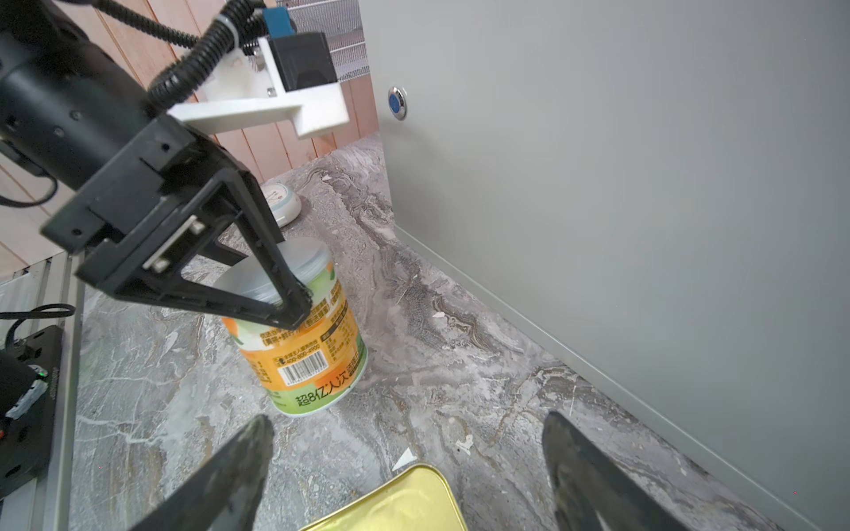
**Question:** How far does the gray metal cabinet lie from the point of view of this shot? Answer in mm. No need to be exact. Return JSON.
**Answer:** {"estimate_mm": 149}

